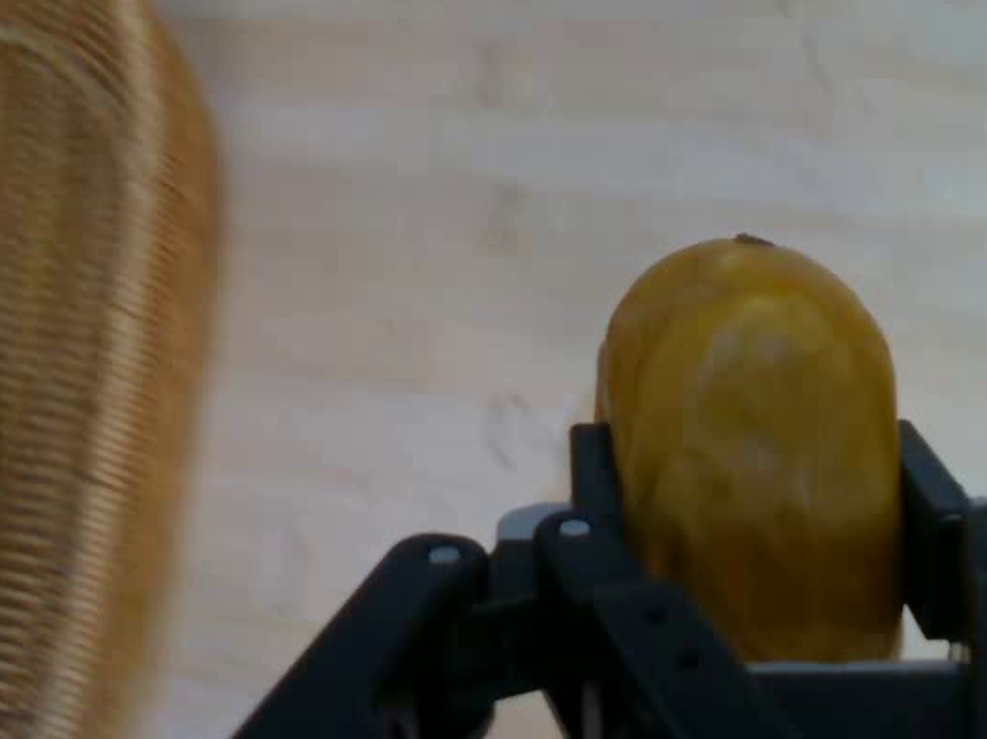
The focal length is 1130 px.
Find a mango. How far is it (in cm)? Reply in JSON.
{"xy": [751, 441], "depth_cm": 15.3}
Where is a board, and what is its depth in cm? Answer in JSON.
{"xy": [550, 120], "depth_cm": 37.4}
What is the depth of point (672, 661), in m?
0.10
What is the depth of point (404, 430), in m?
0.36
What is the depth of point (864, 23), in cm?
36.1
